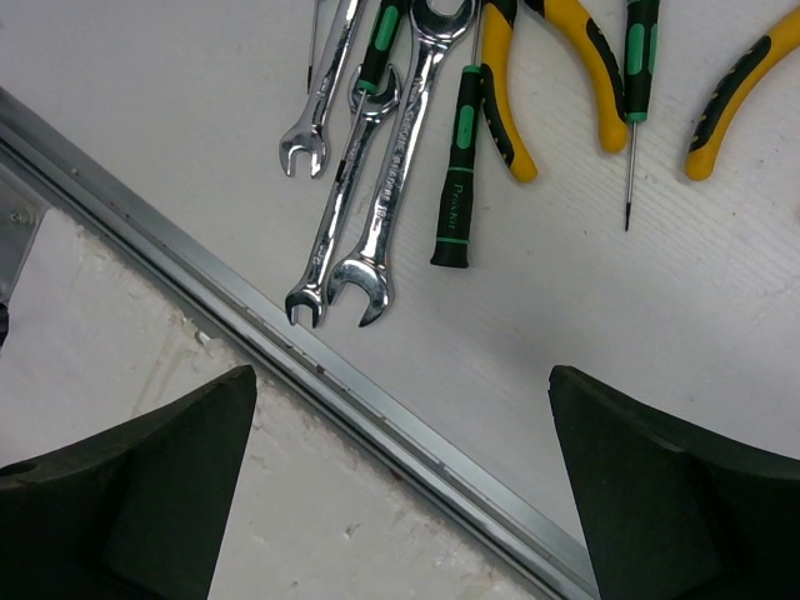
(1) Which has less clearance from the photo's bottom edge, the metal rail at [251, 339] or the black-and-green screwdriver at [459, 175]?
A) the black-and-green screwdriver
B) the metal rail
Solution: B
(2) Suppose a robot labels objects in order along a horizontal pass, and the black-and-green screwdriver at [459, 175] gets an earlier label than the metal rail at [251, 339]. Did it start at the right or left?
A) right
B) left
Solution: A
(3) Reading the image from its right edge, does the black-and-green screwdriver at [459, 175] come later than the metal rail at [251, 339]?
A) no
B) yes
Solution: A
